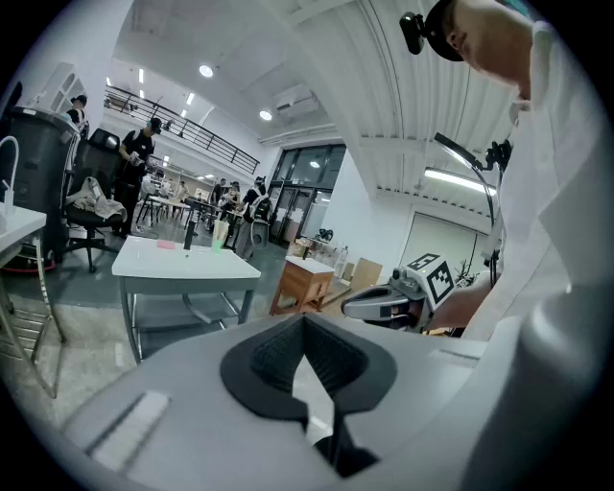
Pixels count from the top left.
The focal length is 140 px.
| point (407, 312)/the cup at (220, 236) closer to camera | point (407, 312) |
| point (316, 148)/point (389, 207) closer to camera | point (389, 207) |
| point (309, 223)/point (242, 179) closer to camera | point (309, 223) |
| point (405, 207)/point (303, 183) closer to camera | point (405, 207) |
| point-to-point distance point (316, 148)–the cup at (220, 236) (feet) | 19.9 |
